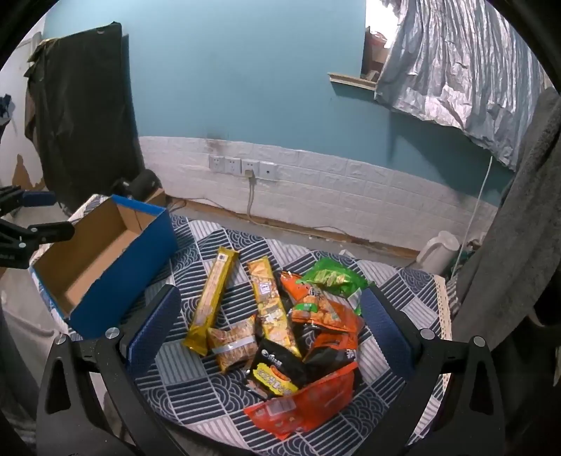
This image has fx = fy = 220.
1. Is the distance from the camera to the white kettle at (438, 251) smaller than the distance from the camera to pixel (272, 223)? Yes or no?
Yes
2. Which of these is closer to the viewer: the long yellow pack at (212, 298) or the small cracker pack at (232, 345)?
The small cracker pack
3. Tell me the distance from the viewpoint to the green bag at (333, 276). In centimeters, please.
About 37.6 cm
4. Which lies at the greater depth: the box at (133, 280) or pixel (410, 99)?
Pixel (410, 99)
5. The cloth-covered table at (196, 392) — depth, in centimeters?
About 24.2 cm
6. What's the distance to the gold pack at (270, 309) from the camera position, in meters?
About 0.332 m
